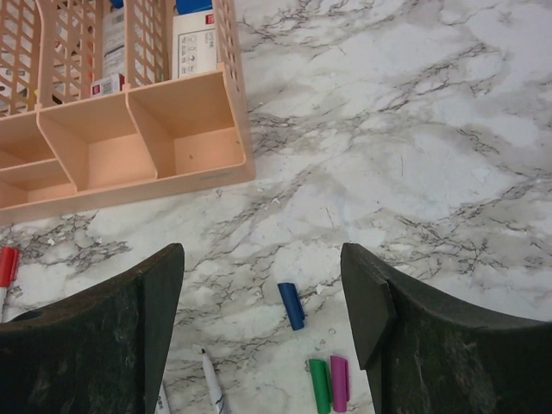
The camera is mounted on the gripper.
Prompt: How much distance separates the camera from the green cap at pixel (319,366)?
Response: From the viewpoint of this photo, the green cap at pixel (319,366) is 27.6 cm away.

Prompt: Is the blue cap at pixel (288,291) beyond where the jaws end up after a 9 cm advance along their pointing direction? Write 1 for yes and 0 for no.
Response: 0

Prompt: How big is the sideways gap from the hand to the blue cap at pixel (288,291), and which way?
Response: The lateral move that lines the hand up with the blue cap at pixel (288,291) is 1.7 cm to the right.

Prompt: The pen at pixel (216,392) sits on which side of the fingers, left or right?
Response: The side of the gripper that the pen at pixel (216,392) is on is the left.

